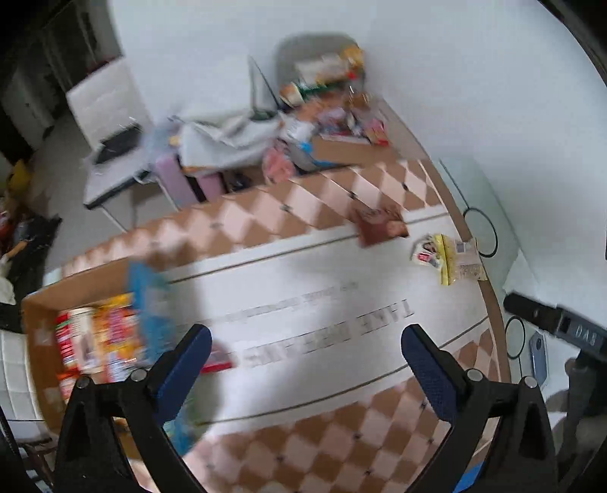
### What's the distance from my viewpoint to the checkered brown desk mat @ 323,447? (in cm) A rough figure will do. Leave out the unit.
26

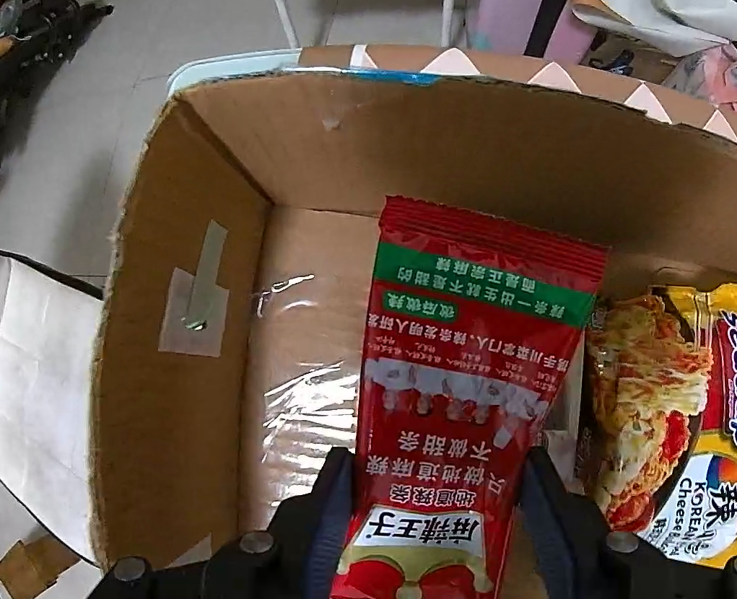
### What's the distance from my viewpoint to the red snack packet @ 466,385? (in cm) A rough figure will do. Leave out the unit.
10

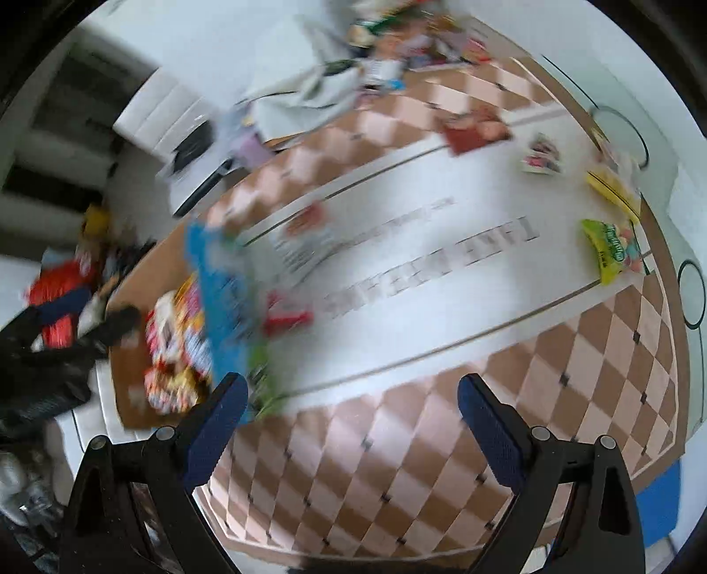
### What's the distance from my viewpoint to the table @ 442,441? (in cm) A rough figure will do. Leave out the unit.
26

